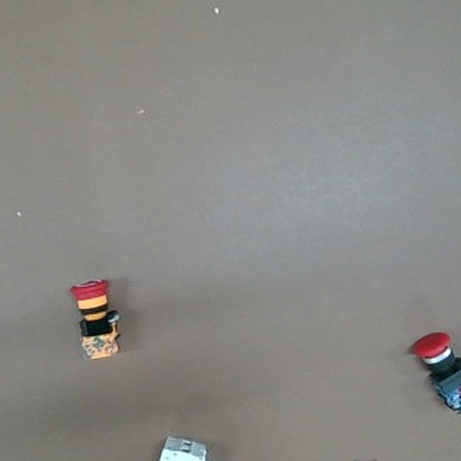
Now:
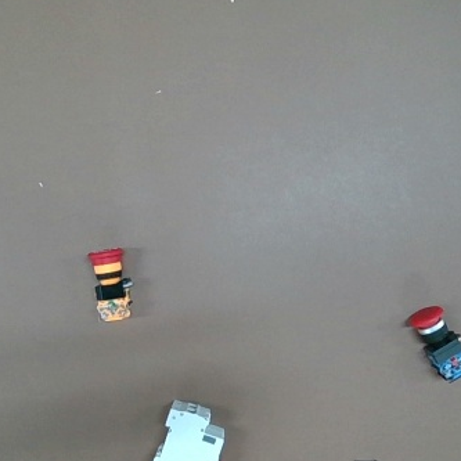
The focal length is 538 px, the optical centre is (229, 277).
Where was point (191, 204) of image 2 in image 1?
[179, 230]
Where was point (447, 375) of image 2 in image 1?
[455, 406]
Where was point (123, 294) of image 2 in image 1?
[110, 329]
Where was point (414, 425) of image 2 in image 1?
[421, 457]
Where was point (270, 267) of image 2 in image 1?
[265, 296]
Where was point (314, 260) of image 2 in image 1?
[312, 287]
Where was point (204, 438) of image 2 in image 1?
out of view
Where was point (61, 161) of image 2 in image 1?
[39, 188]
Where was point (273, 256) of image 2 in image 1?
[268, 284]
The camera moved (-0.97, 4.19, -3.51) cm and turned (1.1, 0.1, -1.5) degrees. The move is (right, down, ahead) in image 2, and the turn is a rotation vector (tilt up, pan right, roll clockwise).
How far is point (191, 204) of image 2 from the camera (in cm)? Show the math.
In image 1: (179, 230)
Lens distortion: small
Corrected for the turn = (179, 230) rotated by (-1.1, -0.1, 1.5) degrees = (179, 239)
Shift in y = 239 - 204 = 35 px
Pixels from centre = 239 - 277 = -38 px
Depth = (focal length * move down - pixels from centre * move ahead) / shift = (538 * 4.19 - (-38) * (-3.51)) / 35 = (2254.22 - 133.38) / 35 = 2120.84 / 35 = 60.6 cm
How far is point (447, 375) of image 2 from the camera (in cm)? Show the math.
In image 1: (455, 406)
Lens distortion: small
Corrected for the turn = (455, 406) rotated by (-1.1, -0.1, 1.5) degrees = (451, 423)
Shift in y = 423 - 375 = 48 px
Pixels from centre = 423 - 277 = 146 px
Depth = (focal length * move down - pixels from centre * move ahead) / shift = (538 * 4.19 - 146 * (-3.51)) / 48 = (2254.22 - (-512.46)) / 48 = 2766.68 / 48 = 57.6 cm
